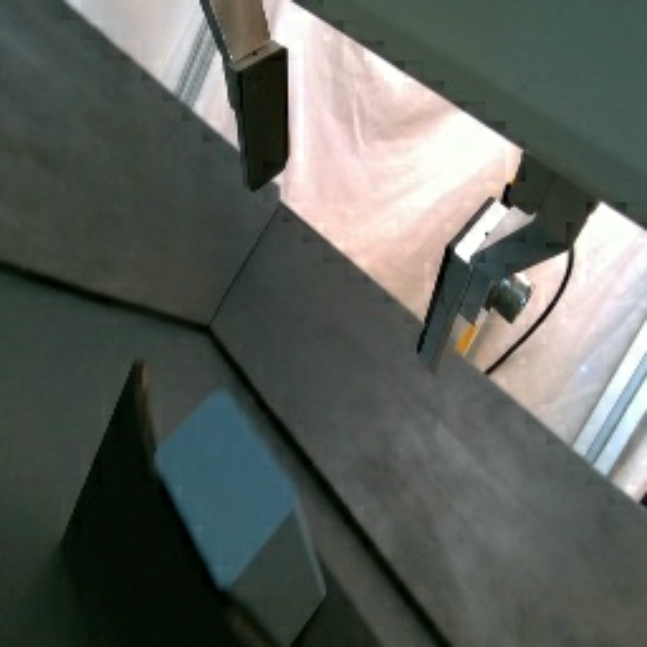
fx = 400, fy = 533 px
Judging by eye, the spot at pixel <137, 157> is 41.2 cm from the camera.
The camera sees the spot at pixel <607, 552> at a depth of 32.7 cm.
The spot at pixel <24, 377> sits 23.9 cm from the camera.
